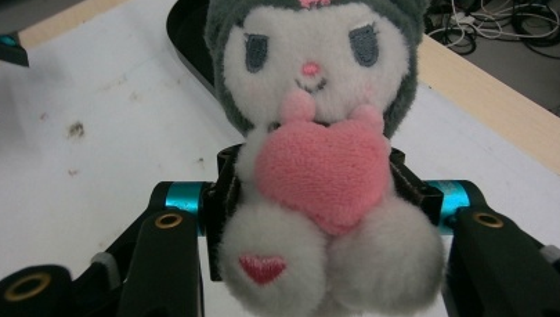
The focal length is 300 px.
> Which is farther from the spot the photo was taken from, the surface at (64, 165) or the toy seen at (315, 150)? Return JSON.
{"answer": "surface at (64, 165)"}
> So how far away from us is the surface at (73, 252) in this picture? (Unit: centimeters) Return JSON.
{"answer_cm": 27}
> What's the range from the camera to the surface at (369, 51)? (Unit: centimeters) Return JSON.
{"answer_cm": 7}
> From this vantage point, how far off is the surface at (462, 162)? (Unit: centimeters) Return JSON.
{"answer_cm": 29}
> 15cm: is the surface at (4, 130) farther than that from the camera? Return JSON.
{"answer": true}
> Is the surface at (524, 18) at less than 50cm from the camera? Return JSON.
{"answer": false}
